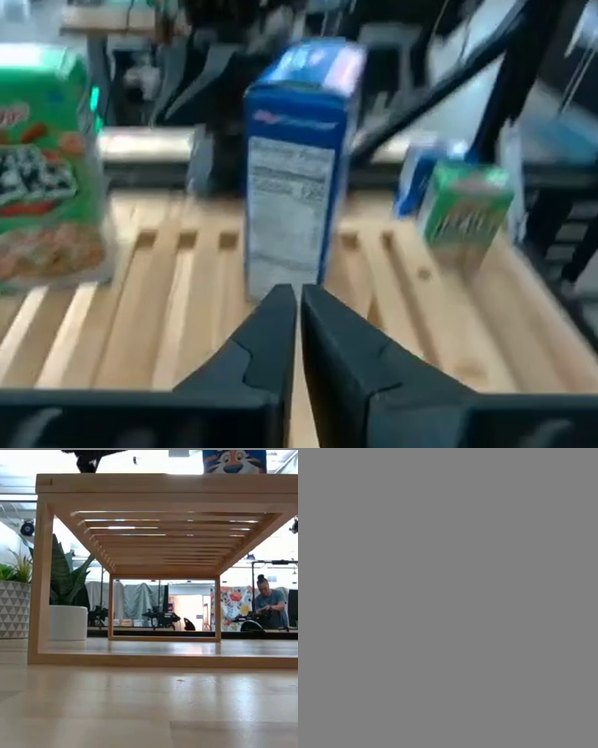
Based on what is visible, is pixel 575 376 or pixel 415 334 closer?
pixel 415 334

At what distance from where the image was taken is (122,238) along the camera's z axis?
0.279 meters

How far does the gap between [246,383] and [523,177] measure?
70.9 centimetres

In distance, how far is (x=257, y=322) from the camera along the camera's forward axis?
80mm

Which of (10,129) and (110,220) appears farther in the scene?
(110,220)

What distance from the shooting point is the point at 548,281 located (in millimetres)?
528

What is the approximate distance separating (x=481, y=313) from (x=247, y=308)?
328mm

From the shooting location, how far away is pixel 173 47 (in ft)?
1.101

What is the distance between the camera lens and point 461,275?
526 mm

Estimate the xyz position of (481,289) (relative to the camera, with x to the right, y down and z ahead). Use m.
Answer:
(0.204, 0.074, 0.509)

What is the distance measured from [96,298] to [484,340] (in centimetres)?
37.1

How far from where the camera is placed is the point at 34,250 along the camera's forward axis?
0.221 metres

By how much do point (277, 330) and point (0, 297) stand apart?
0.742ft

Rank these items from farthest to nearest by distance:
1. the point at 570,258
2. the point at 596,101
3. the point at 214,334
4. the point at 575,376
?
the point at 596,101, the point at 570,258, the point at 575,376, the point at 214,334

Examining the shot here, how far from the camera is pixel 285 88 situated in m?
0.183

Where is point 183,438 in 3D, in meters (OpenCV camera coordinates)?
(-0.009, 0.017, 0.035)

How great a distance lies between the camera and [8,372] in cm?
19.6

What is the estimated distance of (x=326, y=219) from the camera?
8.27 inches

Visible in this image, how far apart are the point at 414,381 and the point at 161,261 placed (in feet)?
0.746

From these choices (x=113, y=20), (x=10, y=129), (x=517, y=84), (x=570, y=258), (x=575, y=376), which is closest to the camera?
(x=10, y=129)

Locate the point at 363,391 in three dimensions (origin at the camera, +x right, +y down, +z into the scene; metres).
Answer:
(0.009, 0.024, 0.062)

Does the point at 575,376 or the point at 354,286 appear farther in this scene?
the point at 575,376

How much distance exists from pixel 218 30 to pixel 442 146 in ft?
0.974
